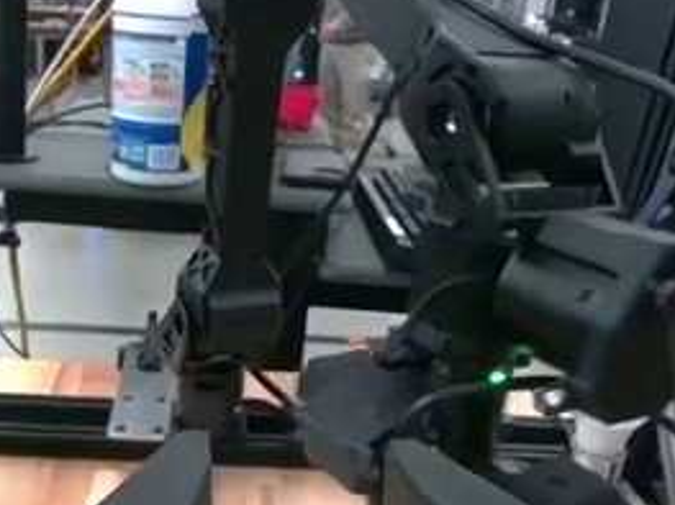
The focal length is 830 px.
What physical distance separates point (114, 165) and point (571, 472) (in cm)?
67.9

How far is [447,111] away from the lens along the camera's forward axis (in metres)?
0.38

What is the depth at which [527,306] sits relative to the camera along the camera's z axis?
0.36m

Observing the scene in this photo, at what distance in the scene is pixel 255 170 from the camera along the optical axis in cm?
59.5

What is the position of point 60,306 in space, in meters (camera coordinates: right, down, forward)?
(-0.996, 0.190, 2.878)

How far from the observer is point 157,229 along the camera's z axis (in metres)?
0.95

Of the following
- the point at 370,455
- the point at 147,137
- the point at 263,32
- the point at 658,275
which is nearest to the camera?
the point at 658,275

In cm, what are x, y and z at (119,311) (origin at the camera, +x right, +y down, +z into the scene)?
(-78.1, 20.9, 288.5)

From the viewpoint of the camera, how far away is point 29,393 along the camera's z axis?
731 mm

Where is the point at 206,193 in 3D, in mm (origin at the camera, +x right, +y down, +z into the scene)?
(-97, -42, 603)

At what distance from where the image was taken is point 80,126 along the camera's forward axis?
1143 mm

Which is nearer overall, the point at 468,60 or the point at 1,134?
the point at 468,60

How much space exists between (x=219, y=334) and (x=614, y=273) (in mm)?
347

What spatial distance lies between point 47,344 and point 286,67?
223.9cm

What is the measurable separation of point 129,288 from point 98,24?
6.850ft

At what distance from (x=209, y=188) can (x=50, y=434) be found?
9.72 inches

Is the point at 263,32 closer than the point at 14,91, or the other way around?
the point at 263,32

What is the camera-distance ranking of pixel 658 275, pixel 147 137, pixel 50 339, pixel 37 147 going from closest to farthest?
pixel 658 275 → pixel 147 137 → pixel 37 147 → pixel 50 339

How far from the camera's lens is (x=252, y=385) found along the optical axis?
30.97 inches

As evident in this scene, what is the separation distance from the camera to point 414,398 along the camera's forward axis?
396 mm

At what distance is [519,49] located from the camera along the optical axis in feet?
1.31

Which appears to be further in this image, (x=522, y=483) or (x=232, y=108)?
(x=232, y=108)

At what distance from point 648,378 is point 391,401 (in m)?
0.11
